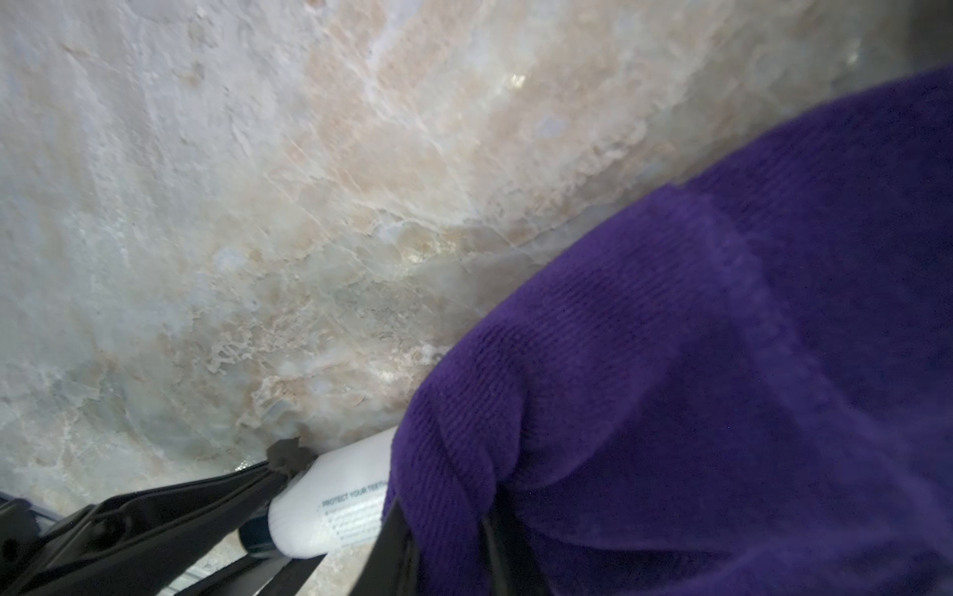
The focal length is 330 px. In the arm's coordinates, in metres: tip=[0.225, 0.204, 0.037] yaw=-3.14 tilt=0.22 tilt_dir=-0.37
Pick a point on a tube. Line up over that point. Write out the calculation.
Tube: pixel (335, 495)
Where the gripper would land: (479, 416)
Error right in the picture ≈ -0.047 m
Error up in the picture ≈ -0.023 m
Picture right, in the arm's axes = (cos(yaw), sin(yaw)) = (cos(-3.14), sin(-3.14)) = (-1.000, -0.002)
Picture up, in the arm's axes = (-sin(yaw), cos(yaw)) = (0.002, -1.000)
Move = error right × picture right + error up × picture up = -0.047 × (-1.000, -0.002) + (-0.023) × (0.002, -1.000) = (0.047, 0.023) m
Target = tip + move = (0.225, 0.204) + (0.047, 0.023) = (0.272, 0.227) m
Distance to move = √(0.047² + 0.023²) = 0.052 m
Lined up to begin with (within 0.02 m)? 0.052 ≥ 0.02, so no
